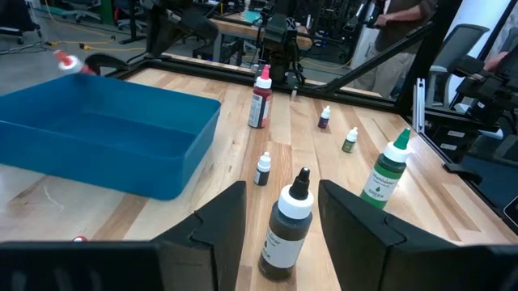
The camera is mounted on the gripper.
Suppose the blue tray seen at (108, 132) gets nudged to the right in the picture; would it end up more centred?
yes

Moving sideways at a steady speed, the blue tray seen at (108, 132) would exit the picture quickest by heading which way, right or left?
left

